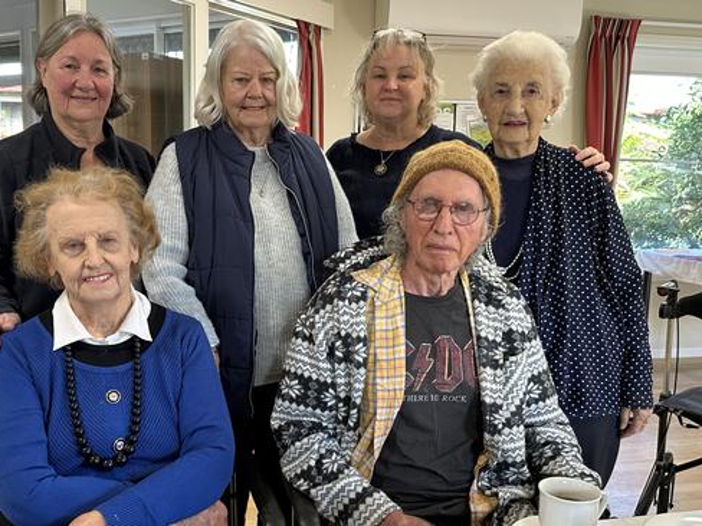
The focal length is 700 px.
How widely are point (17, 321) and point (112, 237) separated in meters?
0.29

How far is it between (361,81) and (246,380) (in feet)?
3.09

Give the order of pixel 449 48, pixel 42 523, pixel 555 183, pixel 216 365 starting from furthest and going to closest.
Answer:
pixel 449 48, pixel 555 183, pixel 216 365, pixel 42 523

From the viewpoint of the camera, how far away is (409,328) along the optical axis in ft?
5.02

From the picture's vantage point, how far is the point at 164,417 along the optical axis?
139cm

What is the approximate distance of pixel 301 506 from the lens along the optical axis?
1.42 m

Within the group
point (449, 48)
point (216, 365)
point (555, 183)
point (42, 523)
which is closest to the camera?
point (42, 523)

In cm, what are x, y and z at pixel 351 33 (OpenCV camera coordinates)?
(0, -167, 512)

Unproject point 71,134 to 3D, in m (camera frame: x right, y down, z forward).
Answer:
(-0.70, -0.32, 1.73)

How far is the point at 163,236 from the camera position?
156 centimetres

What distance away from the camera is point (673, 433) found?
163 inches

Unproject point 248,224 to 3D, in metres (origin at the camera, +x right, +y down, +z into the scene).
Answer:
(-0.24, -0.09, 1.60)

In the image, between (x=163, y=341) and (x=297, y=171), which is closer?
(x=163, y=341)

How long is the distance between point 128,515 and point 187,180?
2.42ft

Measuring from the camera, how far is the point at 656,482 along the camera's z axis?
2.84 m

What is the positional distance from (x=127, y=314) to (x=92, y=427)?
233mm

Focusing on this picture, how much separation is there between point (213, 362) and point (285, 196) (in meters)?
0.45

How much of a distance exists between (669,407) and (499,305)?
1725 millimetres

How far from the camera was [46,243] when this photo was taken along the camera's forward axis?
1382 millimetres

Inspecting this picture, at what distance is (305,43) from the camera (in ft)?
15.7

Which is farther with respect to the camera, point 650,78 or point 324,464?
point 650,78

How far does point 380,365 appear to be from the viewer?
1.49 m
